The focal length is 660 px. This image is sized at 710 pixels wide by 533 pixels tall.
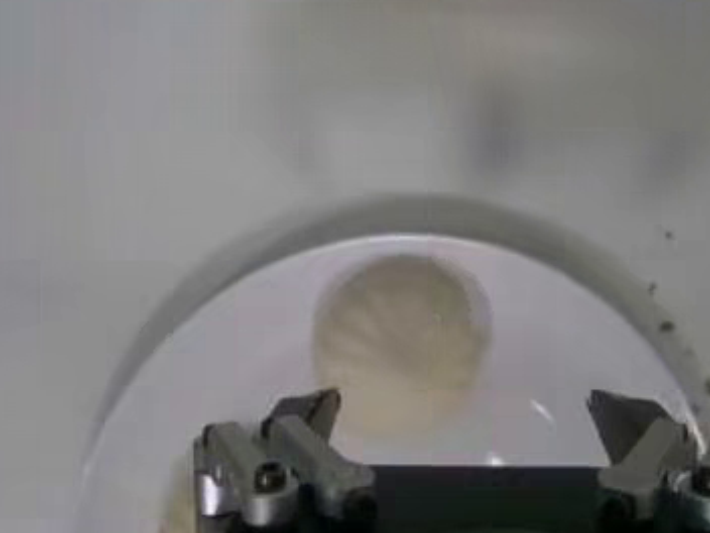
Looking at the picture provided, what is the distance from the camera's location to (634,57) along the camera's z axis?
0.340 meters

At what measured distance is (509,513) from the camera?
0.147 m

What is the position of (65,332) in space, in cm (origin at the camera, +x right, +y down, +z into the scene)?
(-14.2, 3.2, 34.8)

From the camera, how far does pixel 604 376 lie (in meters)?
0.328

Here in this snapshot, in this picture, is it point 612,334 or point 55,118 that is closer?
point 612,334

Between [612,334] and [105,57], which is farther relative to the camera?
[105,57]

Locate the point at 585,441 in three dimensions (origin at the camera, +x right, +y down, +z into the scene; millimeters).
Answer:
(119, 90, 330)

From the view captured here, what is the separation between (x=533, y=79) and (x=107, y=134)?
0.223 meters

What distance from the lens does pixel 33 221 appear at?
0.351m

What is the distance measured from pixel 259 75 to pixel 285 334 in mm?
134

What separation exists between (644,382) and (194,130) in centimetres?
26.4

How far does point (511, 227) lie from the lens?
339 mm

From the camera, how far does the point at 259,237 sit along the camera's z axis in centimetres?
34.5

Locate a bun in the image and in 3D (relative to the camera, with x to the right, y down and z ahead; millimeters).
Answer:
(402, 328), at (25, 31, 332)

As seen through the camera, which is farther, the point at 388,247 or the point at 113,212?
the point at 113,212

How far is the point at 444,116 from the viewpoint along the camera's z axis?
343 millimetres

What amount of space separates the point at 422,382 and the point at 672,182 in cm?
17.1

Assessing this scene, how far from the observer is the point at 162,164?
34.9cm
